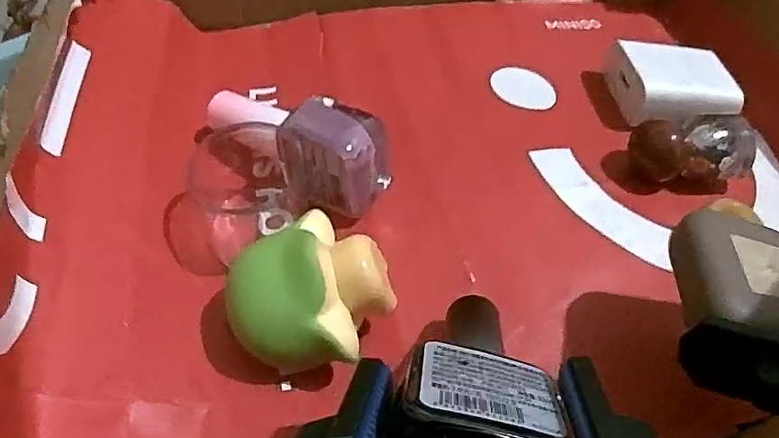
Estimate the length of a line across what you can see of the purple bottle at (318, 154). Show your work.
Actual span ≈ 4.3 cm
Edges: (275, 137), (388, 183)
Apparent span = sqrt((388 - 275)^2 + (183 - 137)^2) = 122 px
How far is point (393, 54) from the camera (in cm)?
25.8
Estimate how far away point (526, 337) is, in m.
0.177
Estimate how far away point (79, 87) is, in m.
0.174
